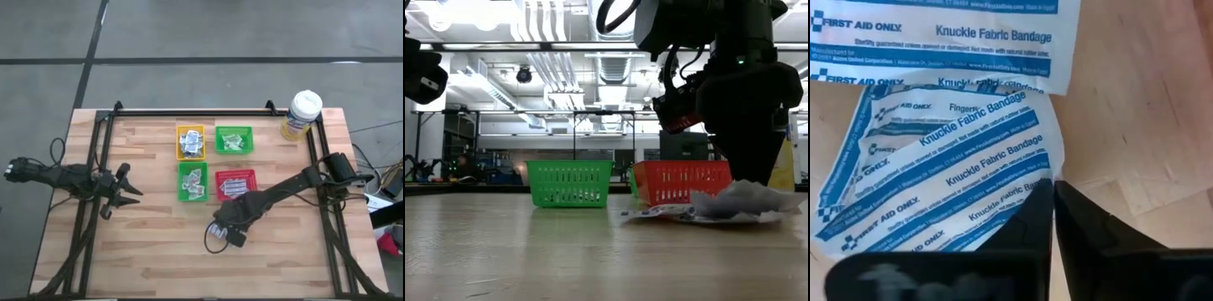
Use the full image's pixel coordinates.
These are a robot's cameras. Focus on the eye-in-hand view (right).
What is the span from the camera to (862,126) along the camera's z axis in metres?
0.108

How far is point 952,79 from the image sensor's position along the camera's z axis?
0.320 ft

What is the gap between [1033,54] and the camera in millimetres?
92

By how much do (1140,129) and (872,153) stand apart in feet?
0.338

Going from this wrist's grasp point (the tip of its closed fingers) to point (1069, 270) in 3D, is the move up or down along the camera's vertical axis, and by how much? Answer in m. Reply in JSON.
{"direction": "down", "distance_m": 0.021}

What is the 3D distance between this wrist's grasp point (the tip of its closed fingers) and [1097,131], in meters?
0.030

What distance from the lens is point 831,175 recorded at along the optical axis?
117 mm

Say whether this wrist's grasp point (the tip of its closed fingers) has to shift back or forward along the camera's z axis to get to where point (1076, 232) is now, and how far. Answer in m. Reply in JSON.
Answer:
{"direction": "back", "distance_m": 0.032}

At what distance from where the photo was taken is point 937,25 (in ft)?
0.301

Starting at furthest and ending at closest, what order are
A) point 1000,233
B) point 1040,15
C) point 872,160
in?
point 872,160 → point 1040,15 → point 1000,233

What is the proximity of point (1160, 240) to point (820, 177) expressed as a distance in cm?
14.6

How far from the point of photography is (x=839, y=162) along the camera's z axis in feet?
0.376

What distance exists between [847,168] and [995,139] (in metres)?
0.062

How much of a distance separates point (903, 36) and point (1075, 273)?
94mm

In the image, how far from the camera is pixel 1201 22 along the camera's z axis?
0.273 ft

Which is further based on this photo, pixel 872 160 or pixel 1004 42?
pixel 872 160

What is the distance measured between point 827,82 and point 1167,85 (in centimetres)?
12.3

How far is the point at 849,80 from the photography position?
100 millimetres

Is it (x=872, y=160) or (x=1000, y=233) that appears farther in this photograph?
(x=872, y=160)

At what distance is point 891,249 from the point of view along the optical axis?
120 mm

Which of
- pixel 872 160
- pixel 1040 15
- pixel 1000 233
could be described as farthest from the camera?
pixel 872 160

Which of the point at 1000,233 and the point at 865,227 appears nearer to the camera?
the point at 1000,233

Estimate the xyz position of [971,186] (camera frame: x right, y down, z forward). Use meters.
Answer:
(-0.016, 0.014, 0.110)

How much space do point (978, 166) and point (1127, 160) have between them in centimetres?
5.7

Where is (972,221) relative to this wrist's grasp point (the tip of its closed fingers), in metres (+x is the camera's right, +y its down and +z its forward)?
(-0.035, 0.011, 0.006)

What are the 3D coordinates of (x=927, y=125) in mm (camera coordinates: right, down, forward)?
(-31, -9, 105)

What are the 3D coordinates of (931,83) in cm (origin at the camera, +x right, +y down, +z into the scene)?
(-2.8, -2.4, 9.9)
